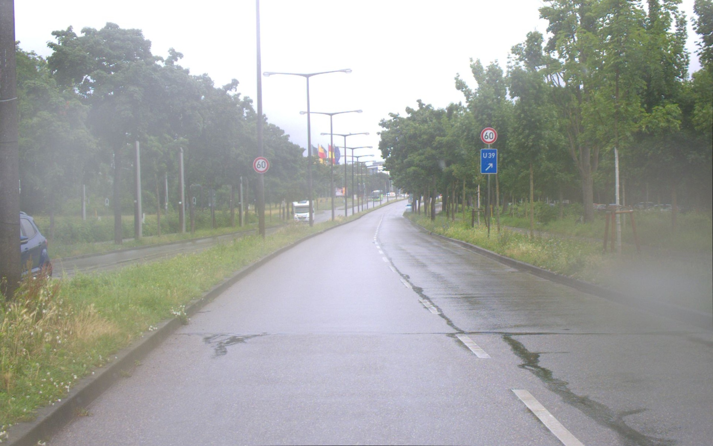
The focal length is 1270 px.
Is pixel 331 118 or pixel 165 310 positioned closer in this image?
pixel 165 310

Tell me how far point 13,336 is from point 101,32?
2055 inches

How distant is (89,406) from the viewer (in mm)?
9474

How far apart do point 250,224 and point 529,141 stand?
37.8 feet

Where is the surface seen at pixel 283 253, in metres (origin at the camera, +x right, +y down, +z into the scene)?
(-2.18, 1.07, 39.43)

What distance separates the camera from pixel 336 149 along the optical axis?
4705cm

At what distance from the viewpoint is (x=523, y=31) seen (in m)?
46.2

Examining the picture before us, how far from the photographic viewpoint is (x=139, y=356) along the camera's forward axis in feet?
39.4

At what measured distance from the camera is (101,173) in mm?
62142

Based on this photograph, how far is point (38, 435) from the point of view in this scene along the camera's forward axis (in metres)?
8.07

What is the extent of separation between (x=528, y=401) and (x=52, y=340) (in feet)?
12.8

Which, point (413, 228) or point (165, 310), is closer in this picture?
point (165, 310)

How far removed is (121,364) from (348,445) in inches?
136

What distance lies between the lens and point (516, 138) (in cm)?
4933

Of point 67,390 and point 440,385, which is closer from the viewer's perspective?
point 67,390

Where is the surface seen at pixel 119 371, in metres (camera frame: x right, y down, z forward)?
(-2.03, 1.31, 10.97)

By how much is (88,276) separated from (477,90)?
108 feet

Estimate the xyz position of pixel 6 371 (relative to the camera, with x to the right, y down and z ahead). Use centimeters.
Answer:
(-247, 108, 904)

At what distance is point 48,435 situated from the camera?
8.09 meters

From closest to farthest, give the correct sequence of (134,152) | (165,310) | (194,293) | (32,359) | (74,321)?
(32,359), (74,321), (165,310), (194,293), (134,152)

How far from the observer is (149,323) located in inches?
564

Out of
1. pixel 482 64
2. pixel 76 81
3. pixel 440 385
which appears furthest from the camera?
pixel 76 81

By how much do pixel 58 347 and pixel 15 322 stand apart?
1397 millimetres
